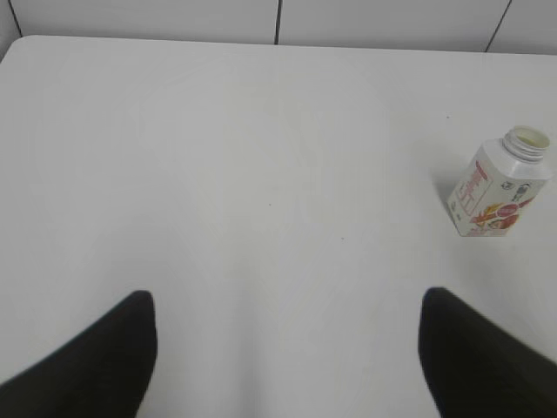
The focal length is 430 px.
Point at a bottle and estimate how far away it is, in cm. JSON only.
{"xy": [506, 174], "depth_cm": 36.7}
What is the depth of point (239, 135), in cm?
50.2
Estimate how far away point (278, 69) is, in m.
0.60
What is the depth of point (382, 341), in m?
0.35
